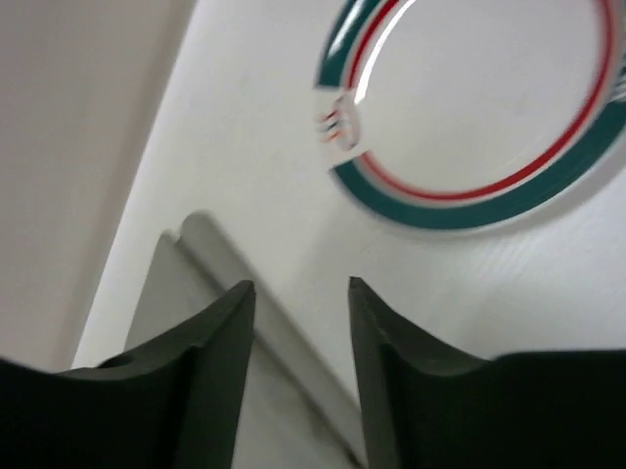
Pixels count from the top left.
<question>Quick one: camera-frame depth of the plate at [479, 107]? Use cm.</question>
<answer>23.4</answer>
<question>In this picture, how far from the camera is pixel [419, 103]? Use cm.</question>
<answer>25.9</answer>
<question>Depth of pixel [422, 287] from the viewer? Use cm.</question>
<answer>25.6</answer>
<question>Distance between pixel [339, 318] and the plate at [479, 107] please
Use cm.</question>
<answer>17.3</answer>
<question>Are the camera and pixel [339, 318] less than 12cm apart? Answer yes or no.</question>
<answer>no</answer>
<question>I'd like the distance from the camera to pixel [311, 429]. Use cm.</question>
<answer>30.4</answer>
